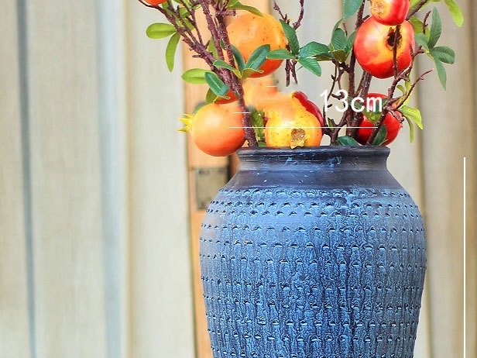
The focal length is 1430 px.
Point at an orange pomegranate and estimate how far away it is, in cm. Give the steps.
Position in the image: (216, 129)
Edge pixels: (181, 121), (243, 132)
Size in pixels = √((243 - 181)² + (132 - 121)²) = 63 px
Physical size ≈ 5.5 cm
Depth = focal length · physical size / size in pixels = 1430 · 5.5 / 63 = 124.8 cm
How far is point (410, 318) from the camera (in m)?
1.254
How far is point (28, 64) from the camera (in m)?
1.519
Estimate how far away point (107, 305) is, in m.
1.554
